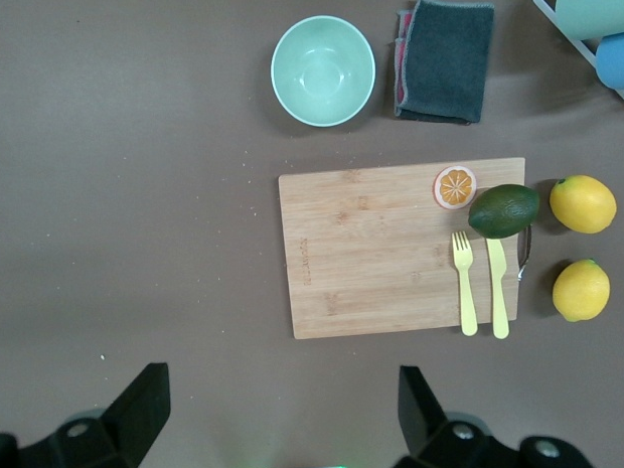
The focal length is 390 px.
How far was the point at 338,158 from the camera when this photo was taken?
0.523 metres

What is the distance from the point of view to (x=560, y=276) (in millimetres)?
550

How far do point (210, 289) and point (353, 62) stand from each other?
0.361 m

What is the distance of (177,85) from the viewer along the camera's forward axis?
1.634 feet

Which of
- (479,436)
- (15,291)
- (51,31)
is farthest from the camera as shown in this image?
(15,291)

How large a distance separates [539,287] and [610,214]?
13.9 centimetres

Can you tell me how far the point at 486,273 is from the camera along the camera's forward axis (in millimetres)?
551

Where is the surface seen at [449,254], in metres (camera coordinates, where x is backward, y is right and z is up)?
(-0.545, 0.193, -0.028)

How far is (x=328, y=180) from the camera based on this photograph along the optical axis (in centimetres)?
51.8

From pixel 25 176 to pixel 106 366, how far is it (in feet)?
0.978

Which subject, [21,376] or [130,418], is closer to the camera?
[130,418]

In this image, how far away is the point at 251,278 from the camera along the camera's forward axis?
561 millimetres

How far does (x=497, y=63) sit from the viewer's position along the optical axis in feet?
1.633

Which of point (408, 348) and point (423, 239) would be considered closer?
point (423, 239)

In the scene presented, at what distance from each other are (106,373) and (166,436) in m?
0.141

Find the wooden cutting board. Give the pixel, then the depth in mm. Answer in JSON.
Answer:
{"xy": [392, 247], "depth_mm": 540}

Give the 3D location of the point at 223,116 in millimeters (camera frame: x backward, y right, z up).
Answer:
(-508, -115, 154)

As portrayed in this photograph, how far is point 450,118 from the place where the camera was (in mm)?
510
